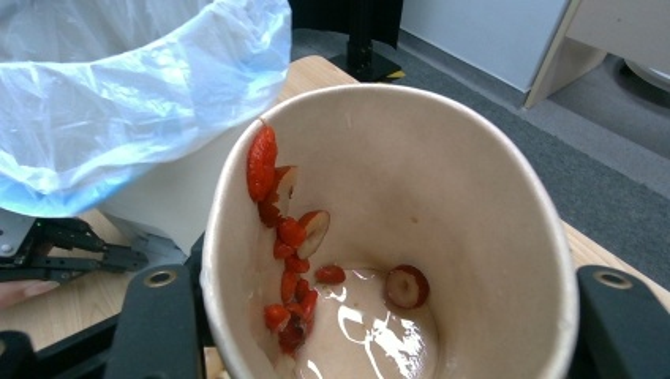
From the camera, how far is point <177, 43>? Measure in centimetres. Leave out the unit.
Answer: 21.1
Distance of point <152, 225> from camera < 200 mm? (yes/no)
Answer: No.
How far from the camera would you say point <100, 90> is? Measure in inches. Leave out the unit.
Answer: 7.8
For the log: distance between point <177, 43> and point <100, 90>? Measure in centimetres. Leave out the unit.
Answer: 5.3
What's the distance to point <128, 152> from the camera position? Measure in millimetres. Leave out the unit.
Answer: 211
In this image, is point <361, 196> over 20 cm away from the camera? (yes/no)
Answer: No.
